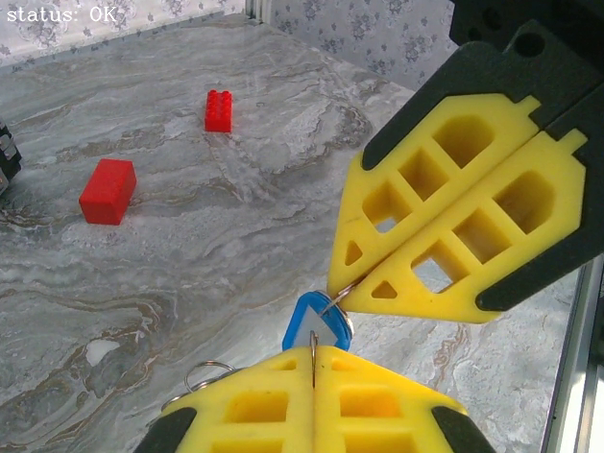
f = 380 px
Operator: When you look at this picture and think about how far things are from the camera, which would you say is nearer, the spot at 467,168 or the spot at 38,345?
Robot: the spot at 467,168
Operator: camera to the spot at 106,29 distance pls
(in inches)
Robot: 23.4 in
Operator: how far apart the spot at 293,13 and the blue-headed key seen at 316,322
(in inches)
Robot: 32.6 in
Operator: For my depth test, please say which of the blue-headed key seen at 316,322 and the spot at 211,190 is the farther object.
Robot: the spot at 211,190
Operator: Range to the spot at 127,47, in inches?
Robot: 23.2 in
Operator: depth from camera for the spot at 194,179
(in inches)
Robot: 15.9 in
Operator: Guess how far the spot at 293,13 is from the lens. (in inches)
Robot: 31.0 in
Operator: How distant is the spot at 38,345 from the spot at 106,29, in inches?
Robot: 20.8 in
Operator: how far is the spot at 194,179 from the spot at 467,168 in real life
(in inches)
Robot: 14.0 in
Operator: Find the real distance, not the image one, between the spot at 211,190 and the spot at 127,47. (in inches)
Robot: 14.1 in
